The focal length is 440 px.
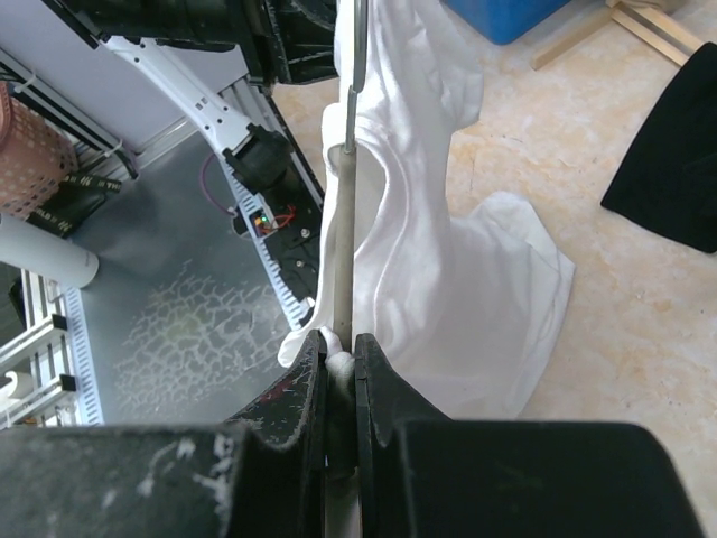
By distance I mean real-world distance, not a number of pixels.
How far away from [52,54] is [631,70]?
0.874 meters

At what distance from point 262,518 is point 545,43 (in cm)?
79.9

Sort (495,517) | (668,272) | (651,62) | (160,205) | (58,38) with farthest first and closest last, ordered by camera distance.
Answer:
(160,205)
(58,38)
(651,62)
(668,272)
(495,517)

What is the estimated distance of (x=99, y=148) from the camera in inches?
32.87

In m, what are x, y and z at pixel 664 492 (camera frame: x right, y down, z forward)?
(0.022, 0.016, 0.032)

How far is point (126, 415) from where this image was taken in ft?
2.198

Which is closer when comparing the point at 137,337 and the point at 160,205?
the point at 137,337

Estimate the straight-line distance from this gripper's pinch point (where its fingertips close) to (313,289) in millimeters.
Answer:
500

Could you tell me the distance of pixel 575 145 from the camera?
0.600 meters

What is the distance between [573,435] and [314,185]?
0.708m

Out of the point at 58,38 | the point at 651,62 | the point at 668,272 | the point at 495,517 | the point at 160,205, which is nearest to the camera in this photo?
the point at 495,517

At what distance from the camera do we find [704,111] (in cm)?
52.8

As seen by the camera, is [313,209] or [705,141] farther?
[313,209]

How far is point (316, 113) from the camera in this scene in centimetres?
77.2

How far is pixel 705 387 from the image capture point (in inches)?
18.17

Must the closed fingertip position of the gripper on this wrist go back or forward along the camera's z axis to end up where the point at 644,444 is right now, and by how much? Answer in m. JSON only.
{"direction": "back", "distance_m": 0.115}

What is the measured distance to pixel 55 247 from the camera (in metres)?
0.729

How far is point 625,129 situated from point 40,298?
1.019m

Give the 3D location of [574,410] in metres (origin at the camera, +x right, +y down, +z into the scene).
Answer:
(0.244, 0.156, 0.492)

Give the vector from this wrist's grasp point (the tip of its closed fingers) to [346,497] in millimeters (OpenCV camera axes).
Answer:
(1, 38, -36)

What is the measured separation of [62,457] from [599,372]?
562mm

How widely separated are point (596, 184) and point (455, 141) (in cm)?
20.6

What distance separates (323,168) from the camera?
28.50 inches

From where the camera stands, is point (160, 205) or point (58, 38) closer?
point (58, 38)

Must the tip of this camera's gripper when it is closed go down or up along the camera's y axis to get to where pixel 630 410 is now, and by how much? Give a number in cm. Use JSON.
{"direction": "down", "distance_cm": 13.1}

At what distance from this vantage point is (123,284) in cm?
76.8

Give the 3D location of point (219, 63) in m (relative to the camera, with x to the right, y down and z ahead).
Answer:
(-0.265, -0.399, 0.829)
